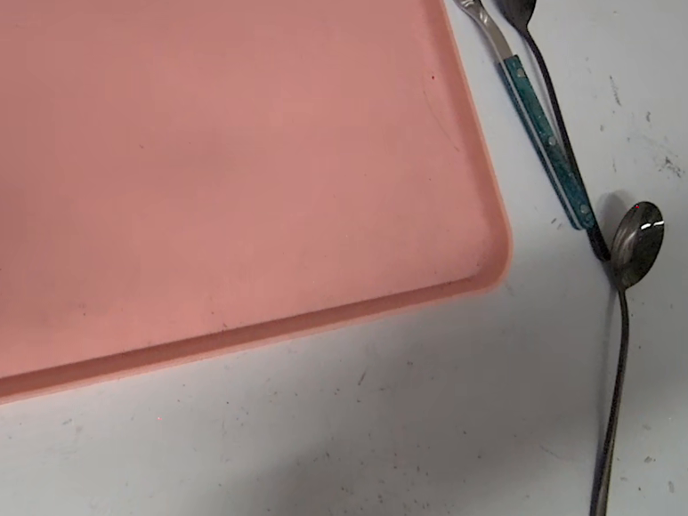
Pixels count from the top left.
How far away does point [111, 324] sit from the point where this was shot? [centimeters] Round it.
approx. 26 centimeters

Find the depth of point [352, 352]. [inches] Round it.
approx. 13 inches

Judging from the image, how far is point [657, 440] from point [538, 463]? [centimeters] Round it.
approx. 10 centimeters

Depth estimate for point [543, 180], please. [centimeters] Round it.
approx. 45 centimeters

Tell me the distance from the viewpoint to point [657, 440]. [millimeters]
approx. 451 millimeters

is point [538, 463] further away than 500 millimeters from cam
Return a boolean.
false

